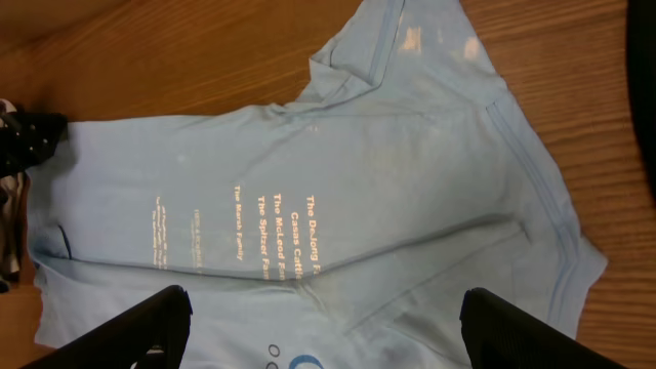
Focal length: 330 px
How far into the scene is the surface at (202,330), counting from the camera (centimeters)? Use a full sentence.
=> Along the camera's viewing axis, the surface at (202,330) is 41.0 cm out.
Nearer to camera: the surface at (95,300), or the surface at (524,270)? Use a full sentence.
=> Between the surface at (95,300) and the surface at (524,270), the one closer to the camera is the surface at (524,270).
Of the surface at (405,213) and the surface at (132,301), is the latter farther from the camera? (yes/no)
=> yes
